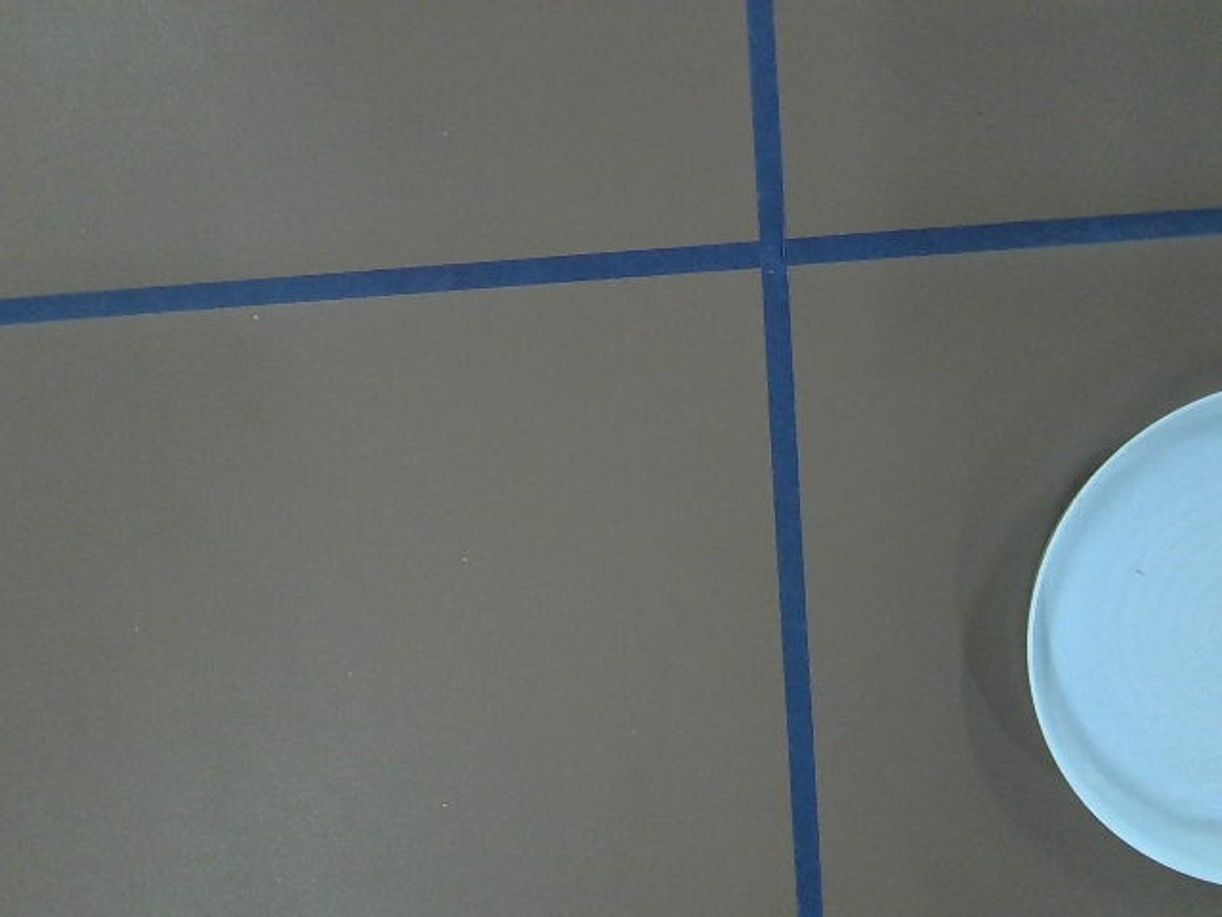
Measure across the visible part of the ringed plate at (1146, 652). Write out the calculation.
Physical size ≈ 14.6 cm
Edges: (1124, 446), (1124, 839)
Size in the image = 839 - 446 = 393 px
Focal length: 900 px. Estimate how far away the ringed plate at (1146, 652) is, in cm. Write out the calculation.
Distance from the camera = focal length × physical size / size in the image = 900 × 14.6 / 393 = 33.4 cm
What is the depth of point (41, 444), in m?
0.366
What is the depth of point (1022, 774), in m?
0.353
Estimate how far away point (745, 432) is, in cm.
35.0
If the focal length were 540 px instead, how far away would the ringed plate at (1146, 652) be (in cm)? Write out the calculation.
Distance from the camera = focal length × physical size / size in the image = 540 × 14.6 / 393 = 20.1 cm
